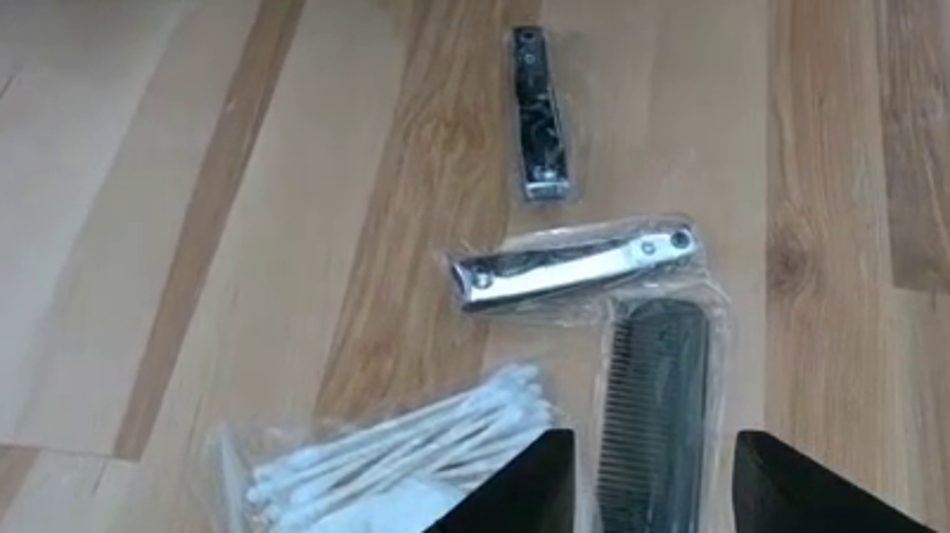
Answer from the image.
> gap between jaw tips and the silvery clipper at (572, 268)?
14.1 centimetres.
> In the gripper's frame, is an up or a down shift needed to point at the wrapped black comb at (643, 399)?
Down.
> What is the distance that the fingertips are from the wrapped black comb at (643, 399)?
12.5 centimetres.
